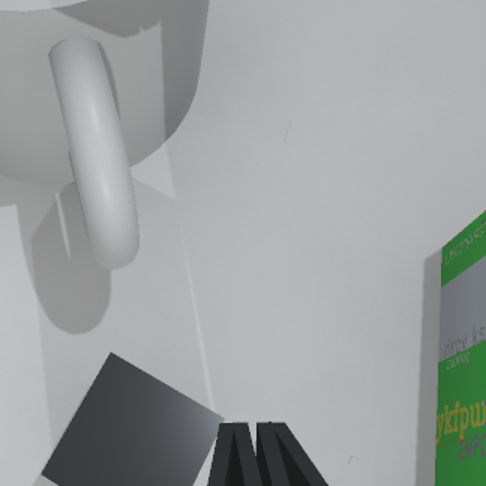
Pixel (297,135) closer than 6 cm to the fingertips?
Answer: nope
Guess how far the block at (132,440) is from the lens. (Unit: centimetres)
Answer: 14.5 cm
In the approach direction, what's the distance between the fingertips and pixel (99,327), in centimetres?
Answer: 9.6 cm
